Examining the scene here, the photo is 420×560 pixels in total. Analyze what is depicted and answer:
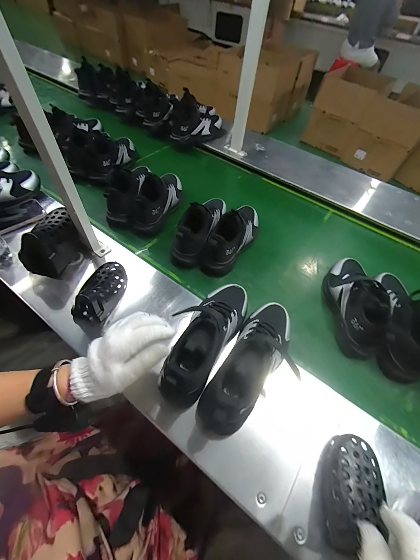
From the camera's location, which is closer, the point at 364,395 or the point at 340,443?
the point at 340,443

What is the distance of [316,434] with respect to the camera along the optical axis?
16.53 inches

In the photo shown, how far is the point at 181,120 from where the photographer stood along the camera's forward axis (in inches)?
34.11

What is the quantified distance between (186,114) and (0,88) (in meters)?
0.87

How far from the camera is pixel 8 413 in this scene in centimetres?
31.0

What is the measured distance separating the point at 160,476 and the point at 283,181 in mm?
901

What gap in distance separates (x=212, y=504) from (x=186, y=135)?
1071 mm

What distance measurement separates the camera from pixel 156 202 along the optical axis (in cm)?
62.0

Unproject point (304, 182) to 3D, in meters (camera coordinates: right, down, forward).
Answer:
(0.350, -0.360, 0.880)

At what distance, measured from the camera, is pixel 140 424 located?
0.50m

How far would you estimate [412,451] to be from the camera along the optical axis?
388 millimetres

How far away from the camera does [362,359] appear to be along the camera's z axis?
507mm

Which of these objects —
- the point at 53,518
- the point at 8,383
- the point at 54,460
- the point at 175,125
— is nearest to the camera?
the point at 53,518

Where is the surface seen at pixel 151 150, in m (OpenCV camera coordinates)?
(-0.226, -0.503, 0.923)

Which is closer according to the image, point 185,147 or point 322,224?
point 322,224

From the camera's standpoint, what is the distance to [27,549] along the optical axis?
207 millimetres

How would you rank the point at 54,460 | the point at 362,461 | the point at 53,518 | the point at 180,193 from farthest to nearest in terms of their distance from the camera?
the point at 180,193 > the point at 54,460 > the point at 362,461 > the point at 53,518

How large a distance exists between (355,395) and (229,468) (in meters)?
0.30

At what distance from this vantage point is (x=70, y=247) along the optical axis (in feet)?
1.77

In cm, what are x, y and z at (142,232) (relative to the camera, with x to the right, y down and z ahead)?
(-18.5, -13.0, 64.6)

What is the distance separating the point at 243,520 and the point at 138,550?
274 mm

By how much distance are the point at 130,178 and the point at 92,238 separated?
0.713 feet

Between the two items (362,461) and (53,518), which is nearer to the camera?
(53,518)
